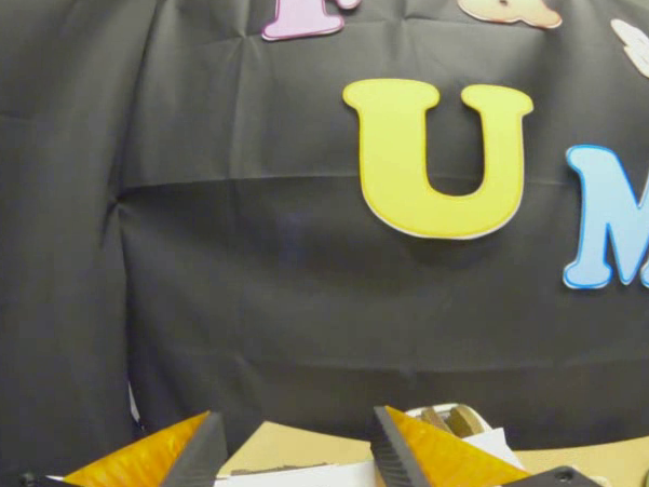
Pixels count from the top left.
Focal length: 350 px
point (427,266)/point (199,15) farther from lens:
point (199,15)
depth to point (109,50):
641 mm
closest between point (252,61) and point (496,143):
point (496,143)
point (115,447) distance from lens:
552 mm
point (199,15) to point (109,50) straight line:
267 mm
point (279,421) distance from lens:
650 mm
